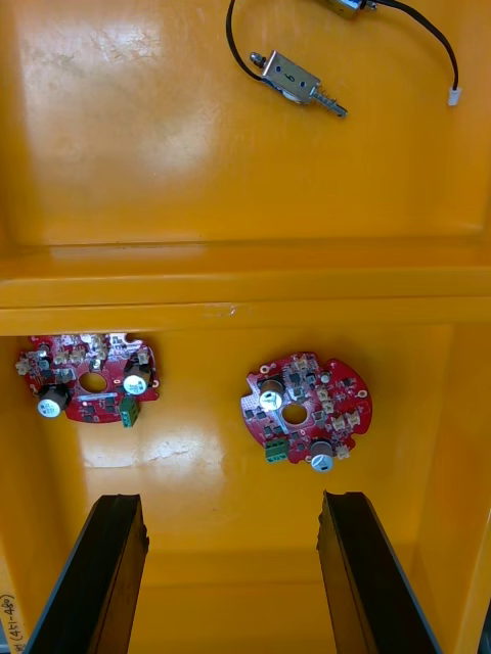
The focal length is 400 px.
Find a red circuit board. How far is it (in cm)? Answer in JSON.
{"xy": [345, 405], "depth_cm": 28.0}
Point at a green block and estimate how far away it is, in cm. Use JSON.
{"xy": [276, 451], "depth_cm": 29.4}
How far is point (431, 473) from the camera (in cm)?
31.5
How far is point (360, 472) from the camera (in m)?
0.316
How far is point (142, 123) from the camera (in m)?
0.231
